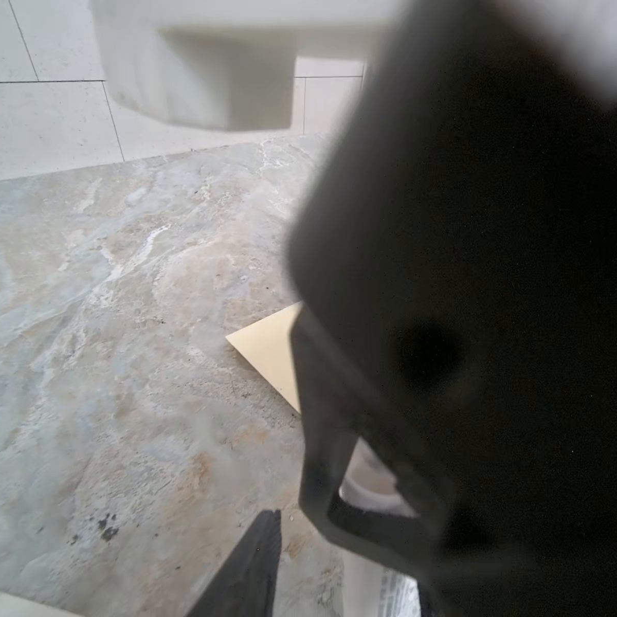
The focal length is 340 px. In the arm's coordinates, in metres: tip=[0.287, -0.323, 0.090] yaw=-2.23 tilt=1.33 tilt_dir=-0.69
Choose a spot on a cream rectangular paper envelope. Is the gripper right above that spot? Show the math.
Cream rectangular paper envelope: at (262, 341)
Where the gripper would land: (319, 612)
Gap right in the picture ≈ -0.049 m
Gap up in the picture ≈ 0.143 m
Picture right, in the arm's axes = (cos(yaw), sin(yaw)) = (cos(-2.23), sin(-2.23)) = (-0.612, -0.790)
Picture up, in the arm's axes = (-sin(yaw), cos(yaw)) = (0.790, -0.612)
Move = gap right × picture right + gap up × picture up = -0.049 × (-0.612, -0.790) + 0.143 × (0.790, -0.612) = (0.143, -0.049) m
Target = tip + move = (0.287, -0.323) + (0.143, -0.049) = (0.430, -0.372) m
Distance to move = √(0.143² + (-0.049)²) = 0.151 m
Lined up (within 0.02 m)? 0.151 ≥ 0.02, so no
